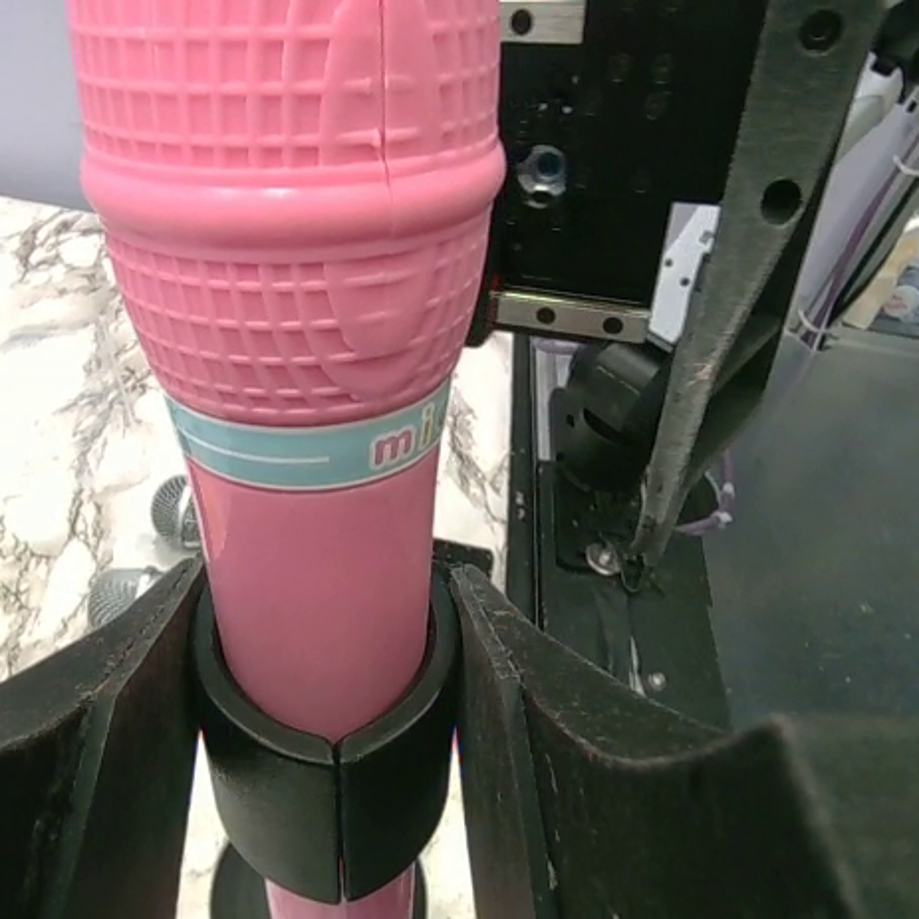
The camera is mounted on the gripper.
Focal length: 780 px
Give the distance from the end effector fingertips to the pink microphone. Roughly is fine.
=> The fingertips are 0.09 m from the pink microphone.
